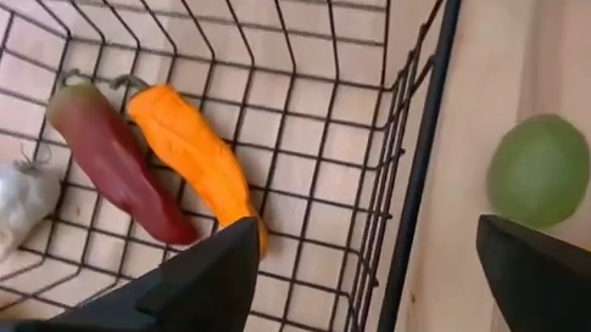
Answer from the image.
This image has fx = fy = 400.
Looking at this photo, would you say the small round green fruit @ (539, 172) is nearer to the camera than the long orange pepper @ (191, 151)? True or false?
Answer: True
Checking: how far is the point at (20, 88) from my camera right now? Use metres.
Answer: 0.303 m
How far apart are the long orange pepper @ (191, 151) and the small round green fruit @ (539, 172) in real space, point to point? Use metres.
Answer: 0.184 m
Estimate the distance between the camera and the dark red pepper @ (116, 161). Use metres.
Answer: 0.241 m
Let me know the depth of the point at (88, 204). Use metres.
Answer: 0.279 m
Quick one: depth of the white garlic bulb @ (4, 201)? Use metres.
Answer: 0.244 m
